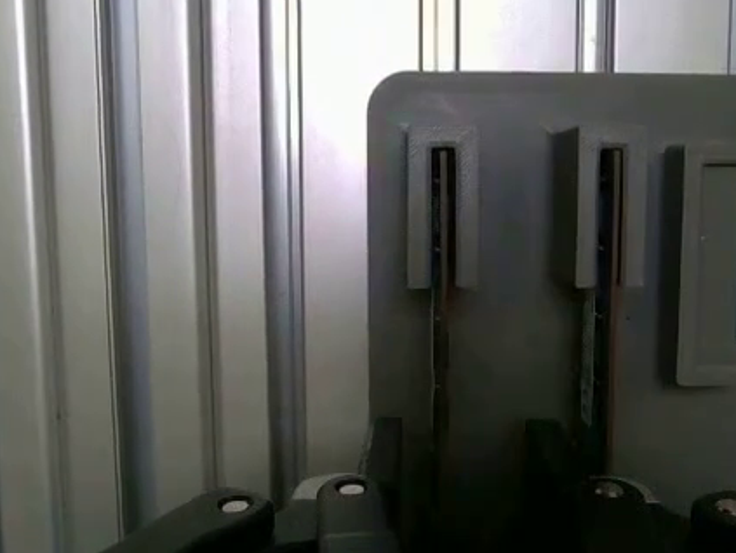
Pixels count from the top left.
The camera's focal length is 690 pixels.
**Question:** Estimate how far from the lens the ram at <441, 357> is.
1. 24.3 cm
2. 16.4 cm
**Answer:** 2

**Question:** Let me know the depth of the surface at <239, 284>.
1. 33.4 cm
2. 17.5 cm
3. 63.5 cm
**Answer:** 2

**Question:** Is it the surface at <669, 202> or the surface at <272, 538> that's closer to the camera?
1. the surface at <669, 202>
2. the surface at <272, 538>
**Answer:** 2

**Question:** Range to the surface at <120, 289>?
1. 35.3 cm
2. 70.5 cm
3. 17.7 cm
4. 8.8 cm
**Answer:** 3

**Question:** Estimate the camera's range to the surface at <141, 9>.
1. 8.9 cm
2. 2.5 cm
3. 16.8 cm
4. 4.7 cm
**Answer:** 3

